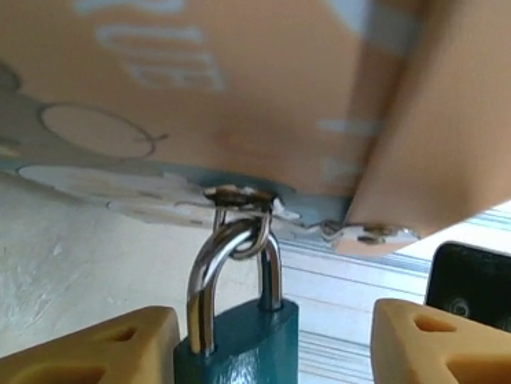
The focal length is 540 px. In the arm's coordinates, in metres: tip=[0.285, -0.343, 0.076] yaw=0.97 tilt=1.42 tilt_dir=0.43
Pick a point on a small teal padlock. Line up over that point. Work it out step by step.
Small teal padlock: at (236, 370)
Where the gripper would land: (269, 331)
Offset right in the picture ~ -0.008 m
Offset up in the picture ~ 0.005 m, ignoring height (the point only appears below the landing spot because of the viewpoint)
Picture right, in the arm's axes = (cos(yaw), sin(yaw)) = (cos(0.97), sin(0.97)) = (0.565, 0.825)
Picture up, in the arm's axes = (-sin(yaw), cos(yaw)) = (-0.825, 0.565)
Move = offset right * picture right + offset up * picture up = -0.008 * (0.565, 0.825) + 0.005 * (-0.825, 0.565) = (-0.009, -0.004) m
New position = tip + move = (0.285, -0.343) + (-0.009, -0.004) = (0.276, -0.347) m
Distance to move = sqrt((-0.009)**2 + (-0.004)**2) = 0.010 m
Already lined up (within 0.02 m)? 0.010 < 0.02, so yes
